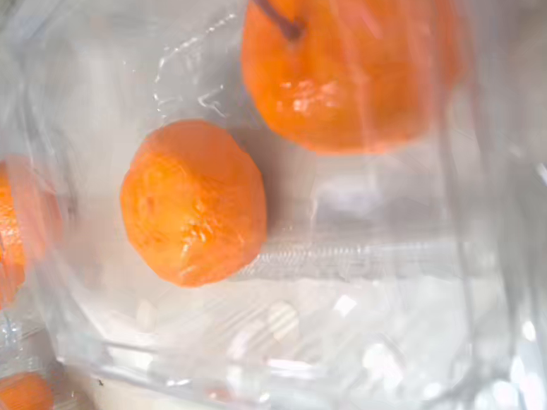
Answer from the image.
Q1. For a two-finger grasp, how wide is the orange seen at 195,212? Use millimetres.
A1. Probably around 55 millimetres.

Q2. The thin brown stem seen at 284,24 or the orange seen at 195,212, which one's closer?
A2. The thin brown stem, by the look of it.

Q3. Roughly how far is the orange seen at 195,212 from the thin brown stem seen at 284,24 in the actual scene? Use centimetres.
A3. Straight line: 6.4 centimetres.

